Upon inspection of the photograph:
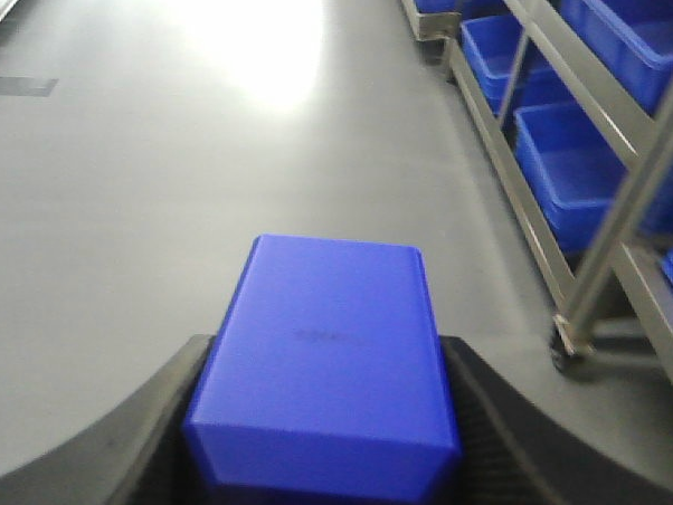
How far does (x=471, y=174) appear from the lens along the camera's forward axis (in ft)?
6.043

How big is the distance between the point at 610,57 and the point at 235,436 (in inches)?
48.98

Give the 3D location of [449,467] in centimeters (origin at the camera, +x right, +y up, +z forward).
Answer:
(1.8, -3.4, 8.9)

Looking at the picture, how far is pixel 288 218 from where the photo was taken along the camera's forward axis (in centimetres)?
163.3

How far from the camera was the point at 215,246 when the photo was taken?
1.532m

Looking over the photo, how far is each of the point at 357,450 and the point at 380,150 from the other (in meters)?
1.874

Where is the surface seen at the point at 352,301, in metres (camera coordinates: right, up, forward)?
(0.004, -0.011, 0.129)

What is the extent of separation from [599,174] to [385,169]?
640 millimetres

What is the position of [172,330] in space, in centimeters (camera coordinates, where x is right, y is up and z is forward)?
(-39.1, -18.6, 132.4)

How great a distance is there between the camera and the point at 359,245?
15.2 cm

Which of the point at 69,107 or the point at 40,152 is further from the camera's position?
the point at 69,107

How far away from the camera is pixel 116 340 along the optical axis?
1293 millimetres

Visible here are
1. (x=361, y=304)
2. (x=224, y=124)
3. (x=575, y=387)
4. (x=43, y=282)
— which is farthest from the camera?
(x=224, y=124)

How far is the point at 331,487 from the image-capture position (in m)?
0.089

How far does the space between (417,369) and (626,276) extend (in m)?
1.085

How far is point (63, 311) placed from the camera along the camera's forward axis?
1343 mm

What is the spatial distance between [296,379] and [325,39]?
2.605m

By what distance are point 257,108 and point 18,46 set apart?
108.9 cm

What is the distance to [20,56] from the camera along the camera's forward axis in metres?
2.216

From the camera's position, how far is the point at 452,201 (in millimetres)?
1737

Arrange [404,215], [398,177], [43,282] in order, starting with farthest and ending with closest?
[398,177]
[404,215]
[43,282]

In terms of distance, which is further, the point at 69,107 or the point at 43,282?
the point at 69,107

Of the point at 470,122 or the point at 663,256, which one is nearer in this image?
the point at 663,256
